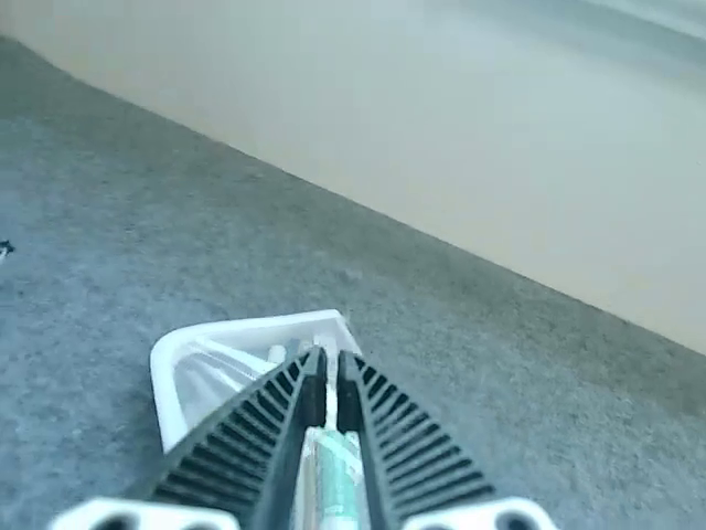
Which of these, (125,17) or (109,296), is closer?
(109,296)

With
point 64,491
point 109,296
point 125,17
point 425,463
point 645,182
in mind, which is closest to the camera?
point 425,463

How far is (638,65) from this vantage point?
1.298 ft

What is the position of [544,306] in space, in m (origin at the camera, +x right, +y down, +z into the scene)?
(0.171, 0.040, 0.481)

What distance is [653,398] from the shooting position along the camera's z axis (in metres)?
0.414

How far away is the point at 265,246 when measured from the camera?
1.374ft

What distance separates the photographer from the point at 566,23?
15.70 inches

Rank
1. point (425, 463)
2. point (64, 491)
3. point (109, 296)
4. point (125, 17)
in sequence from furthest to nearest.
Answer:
1. point (125, 17)
2. point (109, 296)
3. point (64, 491)
4. point (425, 463)

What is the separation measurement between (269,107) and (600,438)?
16.91 inches

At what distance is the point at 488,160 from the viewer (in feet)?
1.553

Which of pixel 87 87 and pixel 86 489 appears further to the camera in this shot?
pixel 87 87

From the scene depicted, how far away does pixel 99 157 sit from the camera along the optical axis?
0.457 m

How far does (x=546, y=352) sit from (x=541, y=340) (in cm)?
1.4

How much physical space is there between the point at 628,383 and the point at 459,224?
21.0cm

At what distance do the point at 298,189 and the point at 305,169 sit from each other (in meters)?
0.032

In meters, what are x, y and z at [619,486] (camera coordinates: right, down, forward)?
(0.165, 0.145, 0.327)

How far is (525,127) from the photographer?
17.63 inches

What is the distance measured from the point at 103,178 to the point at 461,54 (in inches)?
12.96

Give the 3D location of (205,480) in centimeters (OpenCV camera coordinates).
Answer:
(-2.7, 3.6, 8.3)

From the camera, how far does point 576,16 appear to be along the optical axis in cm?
39.4

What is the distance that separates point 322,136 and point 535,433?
1.135 ft

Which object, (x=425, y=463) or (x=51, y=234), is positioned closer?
(x=425, y=463)

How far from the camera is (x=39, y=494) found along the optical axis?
0.224m
